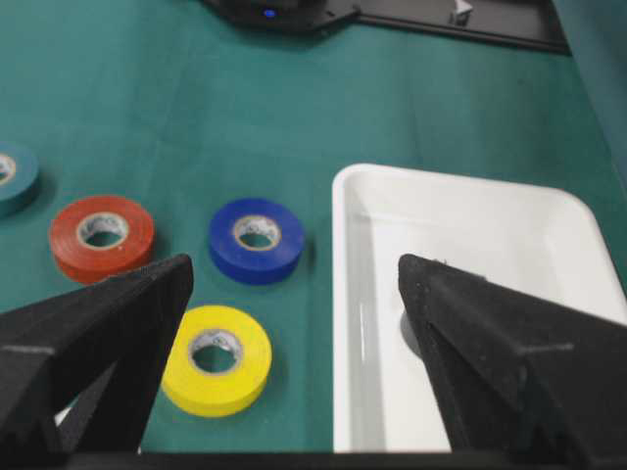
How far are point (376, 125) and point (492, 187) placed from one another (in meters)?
0.140

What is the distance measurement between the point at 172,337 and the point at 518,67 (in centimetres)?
68.0

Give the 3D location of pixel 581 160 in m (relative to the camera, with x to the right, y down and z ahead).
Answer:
(0.271, -0.081, 0.632)

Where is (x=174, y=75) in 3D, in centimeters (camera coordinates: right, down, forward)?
(-12.9, -16.0, 61.2)

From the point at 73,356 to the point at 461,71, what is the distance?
2.203 ft

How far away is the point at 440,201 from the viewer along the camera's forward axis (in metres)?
0.529

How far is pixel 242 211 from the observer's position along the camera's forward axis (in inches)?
19.34

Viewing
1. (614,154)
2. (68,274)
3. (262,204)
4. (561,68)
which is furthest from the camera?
(561,68)

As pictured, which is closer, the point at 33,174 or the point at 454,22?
the point at 33,174

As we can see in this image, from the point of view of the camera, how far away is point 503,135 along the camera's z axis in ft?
2.089

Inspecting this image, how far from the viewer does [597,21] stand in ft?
2.239

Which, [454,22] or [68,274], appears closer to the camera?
[68,274]

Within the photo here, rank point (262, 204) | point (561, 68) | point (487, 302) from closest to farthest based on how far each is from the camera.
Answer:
point (487, 302) < point (262, 204) < point (561, 68)

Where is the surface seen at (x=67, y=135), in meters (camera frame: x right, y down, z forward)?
(-0.205, -0.090, 0.538)

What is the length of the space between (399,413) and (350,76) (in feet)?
1.223

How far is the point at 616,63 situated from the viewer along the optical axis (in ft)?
2.104

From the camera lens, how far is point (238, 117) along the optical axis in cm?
58.9

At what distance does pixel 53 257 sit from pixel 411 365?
0.875 feet

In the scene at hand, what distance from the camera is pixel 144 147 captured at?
54.3 cm

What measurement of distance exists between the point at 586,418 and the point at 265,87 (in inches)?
22.76

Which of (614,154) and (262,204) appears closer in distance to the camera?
(262,204)

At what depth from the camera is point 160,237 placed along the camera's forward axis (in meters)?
0.483

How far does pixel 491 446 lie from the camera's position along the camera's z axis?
4.50 inches
